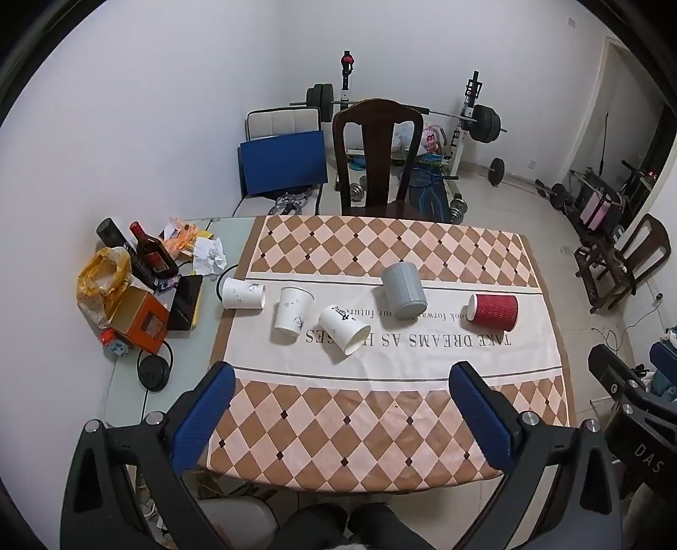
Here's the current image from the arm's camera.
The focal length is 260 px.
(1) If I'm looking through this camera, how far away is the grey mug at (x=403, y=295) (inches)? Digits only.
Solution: 21.1
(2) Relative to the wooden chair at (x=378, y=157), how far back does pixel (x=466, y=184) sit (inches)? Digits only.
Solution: 41.2
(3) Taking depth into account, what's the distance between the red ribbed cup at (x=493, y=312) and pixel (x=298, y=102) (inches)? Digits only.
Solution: 91.1
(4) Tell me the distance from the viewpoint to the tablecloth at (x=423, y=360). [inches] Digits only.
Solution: 20.6
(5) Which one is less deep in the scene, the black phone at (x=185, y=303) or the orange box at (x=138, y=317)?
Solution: orange box
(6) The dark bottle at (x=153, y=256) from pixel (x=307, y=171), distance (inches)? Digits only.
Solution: 39.1
